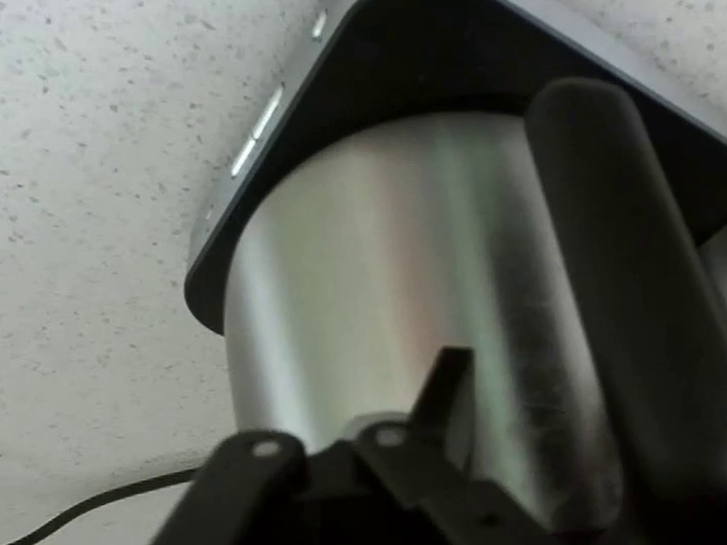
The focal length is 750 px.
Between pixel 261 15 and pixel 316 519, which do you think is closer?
pixel 316 519

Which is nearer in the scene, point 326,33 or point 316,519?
point 316,519

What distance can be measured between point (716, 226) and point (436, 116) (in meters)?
0.128

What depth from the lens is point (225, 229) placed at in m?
0.268

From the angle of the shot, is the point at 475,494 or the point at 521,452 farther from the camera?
the point at 521,452

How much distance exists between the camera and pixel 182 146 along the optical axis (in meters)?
0.287

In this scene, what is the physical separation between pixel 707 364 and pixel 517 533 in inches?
2.55

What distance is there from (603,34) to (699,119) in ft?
0.145

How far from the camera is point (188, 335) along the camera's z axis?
1.204 ft

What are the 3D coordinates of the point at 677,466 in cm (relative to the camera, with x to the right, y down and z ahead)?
(5.3, 3.3, 12.3)

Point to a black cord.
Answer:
(40, 535)

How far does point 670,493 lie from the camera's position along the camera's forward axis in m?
0.123

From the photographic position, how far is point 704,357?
134 millimetres

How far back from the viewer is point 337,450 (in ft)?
0.391

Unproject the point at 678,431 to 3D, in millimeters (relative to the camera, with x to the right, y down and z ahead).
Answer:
(55, 28, 126)

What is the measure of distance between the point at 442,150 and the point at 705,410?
0.404ft

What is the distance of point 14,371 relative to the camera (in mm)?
376

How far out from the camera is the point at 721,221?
0.281 metres
